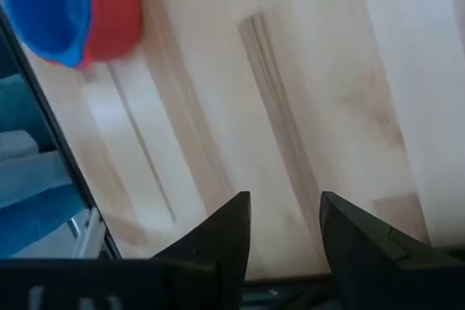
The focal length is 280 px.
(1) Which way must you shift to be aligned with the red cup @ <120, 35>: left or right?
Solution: left
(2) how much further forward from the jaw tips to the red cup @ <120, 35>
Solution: about 14.3 centimetres
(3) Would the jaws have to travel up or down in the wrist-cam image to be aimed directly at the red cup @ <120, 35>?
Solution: up
